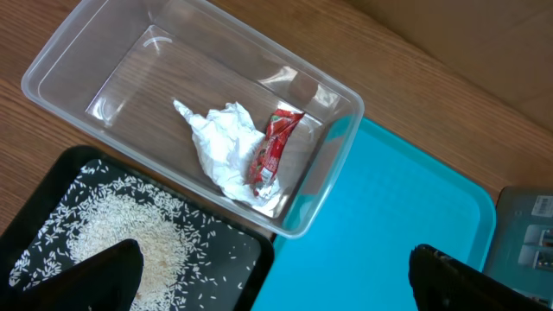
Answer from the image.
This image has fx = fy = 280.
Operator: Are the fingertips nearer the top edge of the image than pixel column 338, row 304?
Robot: Yes.
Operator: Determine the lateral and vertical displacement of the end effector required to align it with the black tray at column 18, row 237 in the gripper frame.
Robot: Left: 294 millimetres, down: 149 millimetres.
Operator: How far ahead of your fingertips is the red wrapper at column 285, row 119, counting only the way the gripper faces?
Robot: 303 millimetres.
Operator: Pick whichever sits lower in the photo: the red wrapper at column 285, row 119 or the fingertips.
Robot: The fingertips.
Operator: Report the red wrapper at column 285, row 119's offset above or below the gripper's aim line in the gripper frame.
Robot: Down: 54 millimetres.
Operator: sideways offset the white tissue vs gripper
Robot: Left: 62 millimetres.
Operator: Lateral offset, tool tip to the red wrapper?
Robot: Right: 10 millimetres.
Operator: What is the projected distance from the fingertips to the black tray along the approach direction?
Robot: 171 millimetres.
